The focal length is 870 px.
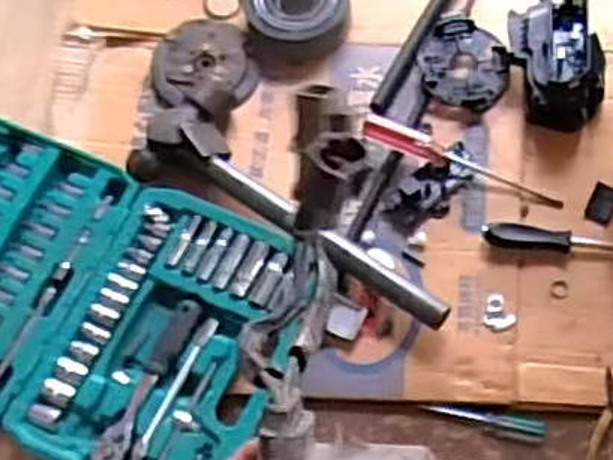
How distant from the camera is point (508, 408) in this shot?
74.5 cm

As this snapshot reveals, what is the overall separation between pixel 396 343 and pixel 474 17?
36.3 cm

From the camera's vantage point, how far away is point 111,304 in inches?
31.87

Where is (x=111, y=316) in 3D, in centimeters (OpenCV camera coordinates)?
(-16.3, 7.8, 80.8)

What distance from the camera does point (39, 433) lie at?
772mm

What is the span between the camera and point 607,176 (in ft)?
2.605

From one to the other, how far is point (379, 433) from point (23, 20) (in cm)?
58.0

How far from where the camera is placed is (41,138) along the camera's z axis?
35.47 inches

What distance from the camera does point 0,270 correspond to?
0.850 meters

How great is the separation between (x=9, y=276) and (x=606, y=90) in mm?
582

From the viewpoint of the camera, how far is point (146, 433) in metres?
0.761

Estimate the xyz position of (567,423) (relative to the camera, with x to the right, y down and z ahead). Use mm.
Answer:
(228, 170, 728)

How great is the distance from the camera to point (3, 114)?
94.8cm

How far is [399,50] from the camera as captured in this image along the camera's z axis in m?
0.894

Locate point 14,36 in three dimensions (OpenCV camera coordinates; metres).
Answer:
(-0.290, -0.196, 0.993)
